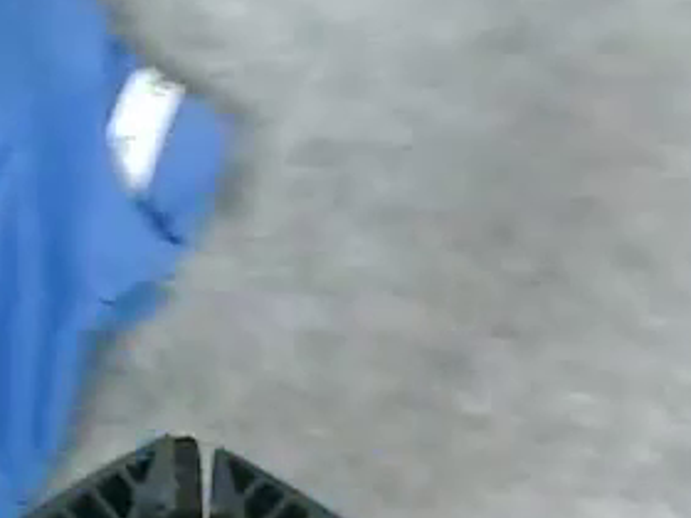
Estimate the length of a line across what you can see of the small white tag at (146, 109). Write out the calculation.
Physical size ≈ 2.7 cm
Edges: (123, 171), (160, 74)
Size in the image = √((160 - 123)² + (171 - 74)²) = 104 px
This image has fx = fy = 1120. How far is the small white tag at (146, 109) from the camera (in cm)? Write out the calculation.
Distance from the camera = focal length × physical size / size in the image = 1120 × 2.7 / 104 = 29.1 cm
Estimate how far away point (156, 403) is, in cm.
29.2
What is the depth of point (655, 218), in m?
0.334
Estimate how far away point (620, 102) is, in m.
0.328
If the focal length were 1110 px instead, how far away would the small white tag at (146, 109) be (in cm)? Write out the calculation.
Distance from the camera = focal length × physical size / size in the image = 1110 × 2.7 / 104 = 28.8 cm
